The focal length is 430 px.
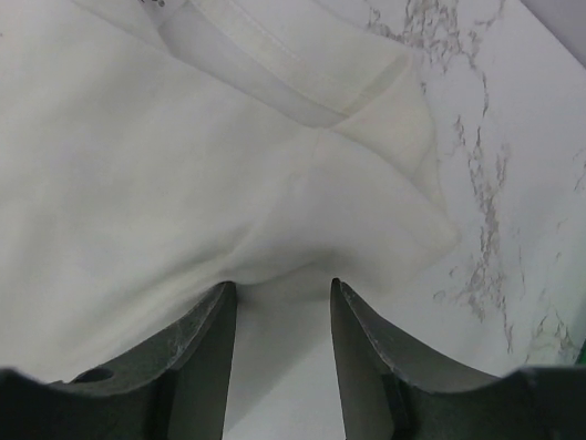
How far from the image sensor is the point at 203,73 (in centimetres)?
14.0

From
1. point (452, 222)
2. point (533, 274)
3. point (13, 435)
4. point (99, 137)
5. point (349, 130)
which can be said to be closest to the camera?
point (13, 435)

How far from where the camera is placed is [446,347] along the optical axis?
197 millimetres

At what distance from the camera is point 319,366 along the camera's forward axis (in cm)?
17.5

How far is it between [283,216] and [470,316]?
0.11 m

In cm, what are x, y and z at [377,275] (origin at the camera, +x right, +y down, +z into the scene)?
(3.4, 2.3, 17.6)

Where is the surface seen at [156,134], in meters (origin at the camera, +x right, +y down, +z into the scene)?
(-0.043, -0.027, 0.138)

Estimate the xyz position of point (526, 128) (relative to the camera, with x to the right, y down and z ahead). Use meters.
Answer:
(0.104, -0.041, 0.195)

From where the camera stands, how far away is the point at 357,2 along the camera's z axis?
6.22 inches

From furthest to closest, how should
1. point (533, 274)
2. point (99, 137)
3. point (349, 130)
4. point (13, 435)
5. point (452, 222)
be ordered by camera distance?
1. point (533, 274)
2. point (452, 222)
3. point (349, 130)
4. point (99, 137)
5. point (13, 435)

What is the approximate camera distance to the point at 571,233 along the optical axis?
0.705 feet

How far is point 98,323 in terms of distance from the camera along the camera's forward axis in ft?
0.45

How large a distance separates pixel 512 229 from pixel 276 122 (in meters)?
0.12

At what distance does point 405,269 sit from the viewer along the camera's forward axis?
180 millimetres

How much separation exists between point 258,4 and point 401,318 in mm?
135

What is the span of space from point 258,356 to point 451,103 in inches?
5.02

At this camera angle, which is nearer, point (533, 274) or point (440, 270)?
point (440, 270)

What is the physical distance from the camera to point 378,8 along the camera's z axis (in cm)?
16.1

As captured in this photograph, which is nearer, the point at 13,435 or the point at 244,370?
the point at 13,435

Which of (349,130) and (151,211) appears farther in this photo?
(349,130)

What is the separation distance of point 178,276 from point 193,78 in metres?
0.07

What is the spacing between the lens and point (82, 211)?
0.13 m

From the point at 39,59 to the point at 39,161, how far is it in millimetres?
30
